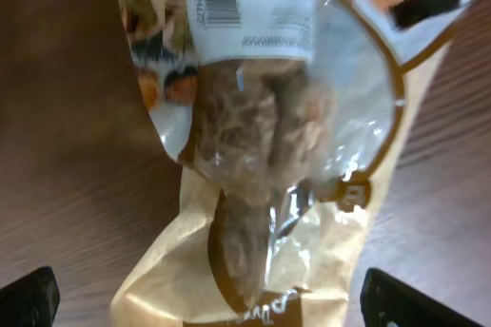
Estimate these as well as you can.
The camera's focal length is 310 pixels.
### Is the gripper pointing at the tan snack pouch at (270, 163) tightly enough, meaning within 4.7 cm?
Yes.

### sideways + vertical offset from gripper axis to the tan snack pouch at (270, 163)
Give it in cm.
right: 2.2 / up: 2.6

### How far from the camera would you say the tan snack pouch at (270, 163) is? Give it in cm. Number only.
11.4

